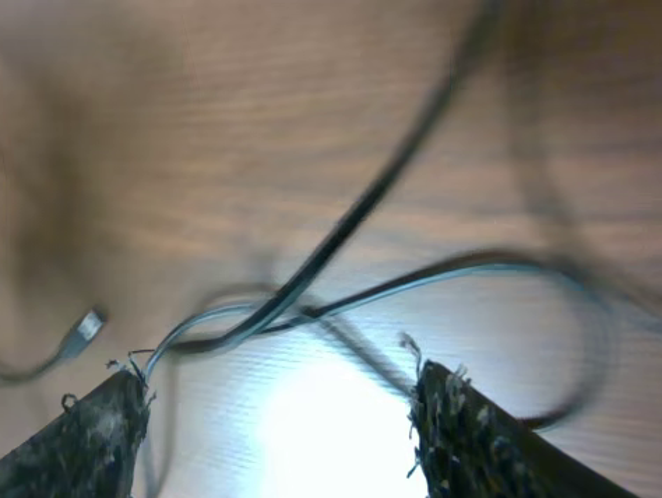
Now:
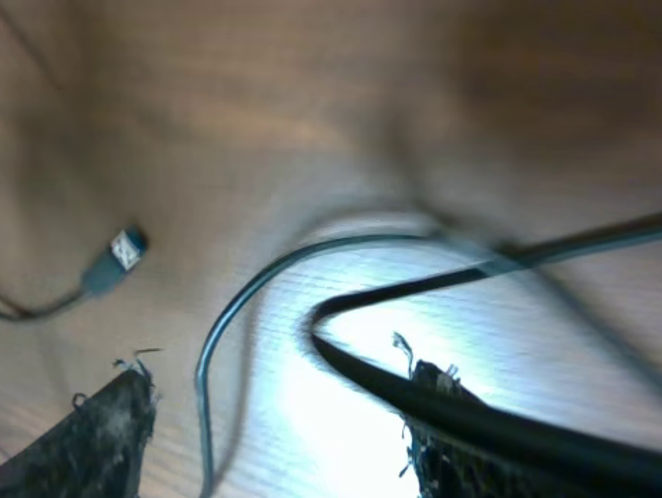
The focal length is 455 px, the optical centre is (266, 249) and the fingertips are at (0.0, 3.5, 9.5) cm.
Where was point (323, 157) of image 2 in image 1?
[210, 261]
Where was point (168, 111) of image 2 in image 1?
[115, 235]
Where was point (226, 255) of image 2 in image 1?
[156, 322]
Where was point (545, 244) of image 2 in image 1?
[324, 306]
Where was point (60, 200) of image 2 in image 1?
[47, 292]
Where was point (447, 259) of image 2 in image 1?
[278, 318]
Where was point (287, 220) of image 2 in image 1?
[190, 299]
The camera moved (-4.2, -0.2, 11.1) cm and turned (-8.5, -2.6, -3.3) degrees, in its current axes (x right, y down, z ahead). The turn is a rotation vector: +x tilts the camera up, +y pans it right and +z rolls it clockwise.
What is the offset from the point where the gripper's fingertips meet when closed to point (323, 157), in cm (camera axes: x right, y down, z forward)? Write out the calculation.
In image 1: (210, 261)
Lens distortion: small
Without the rotation = (210, 261) rotated by (8.5, 2.6, 3.3) degrees = (232, 191)
Shift in x = 232 - 323 = -91 px
Pixels from centre = 232 - 266 = -34 px
Depth = (focal length × move right - pixels from centre × move ahead) / shift = (455 × (-4.2) - (-34) × 11.1) / (-91) = (-1911 - (-377.4)) / (-91) = -1533.6 / (-91) = 16.9 cm
Right of the camera = (x - centre x) × depth / focal length = (323 - 266) × 16.9 / 455 = 2.1 cm
Down from the camera = (y - centre y) × depth / focal length = (157 - 249) × 16.9 / 455 = -3.4 cm
From the fingertips = (right, down, depth) - fingertips = (2.1, -3.4, 16.9) - (0.0, 3.5, 9.5) = (2.1, -6.9, 7.4) cm
Between the fingers? no
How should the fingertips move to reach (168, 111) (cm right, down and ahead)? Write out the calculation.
In image 1: (115, 235)
Lens distortion: small
Without the rotation = (115, 235) rotated by (8.5, 2.6, 3.3) degrees = (138, 159)
Shift in y = 159 - 111 = 48 px
Pixels from centre = 159 - 249 = -90 px
Depth = (focal length × move down - pixels from centre × move ahead) / shift = (455 × (-0.2) - (-90) × 11.1) / 48 = (-91 - (-999)) / 48 = 908 / 48 = 18.9 cm
Right of the camera = (x - centre x) × depth / focal length = (168 - 266) × 18.9 / 455 = -4.1 cm
Down from the camera = (y - centre y) × depth / focal length = (111 - 249) × 18.9 / 455 = -5.7 cm
From the fingertips = (right, down, depth) - fingertips = (-4.1, -5.7, 18.9) - (0.0, 3.5, 9.5) = (-4.1, -9.2, 9.4) cm
Between the fingers? no
